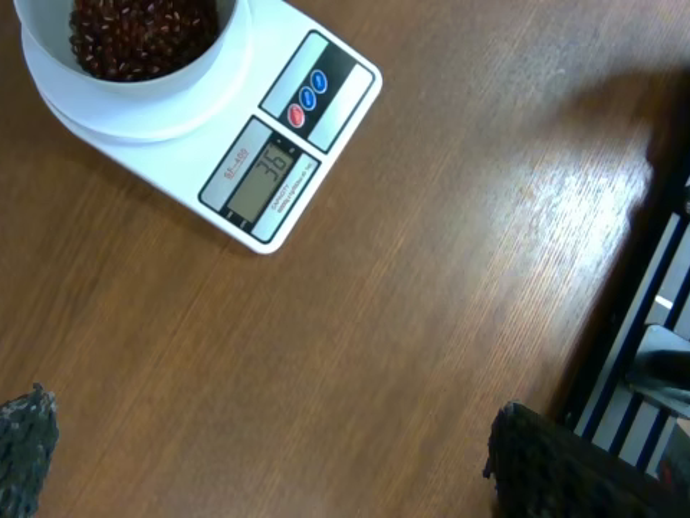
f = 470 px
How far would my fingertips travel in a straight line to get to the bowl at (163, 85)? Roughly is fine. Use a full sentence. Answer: From the fingertips, the distance to the bowl at (163, 85) comes to 21 cm.
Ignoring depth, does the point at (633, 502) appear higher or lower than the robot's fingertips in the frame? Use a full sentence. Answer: In the frame, the point at (633, 502) appears lower than the robot's fingertips.
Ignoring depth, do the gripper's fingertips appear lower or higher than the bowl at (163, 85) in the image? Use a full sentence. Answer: The gripper's fingertips are lower in the image.
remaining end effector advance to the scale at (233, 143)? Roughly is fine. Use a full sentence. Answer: The approach-axis offset between the TCP and the scale at (233, 143) is 24 cm.
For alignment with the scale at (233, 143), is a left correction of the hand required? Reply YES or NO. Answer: YES
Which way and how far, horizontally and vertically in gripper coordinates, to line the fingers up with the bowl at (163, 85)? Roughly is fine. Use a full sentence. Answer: To line the gripper up with the bowl at (163, 85) in its own frame, it should move 6 cm to the left and 5 cm up.
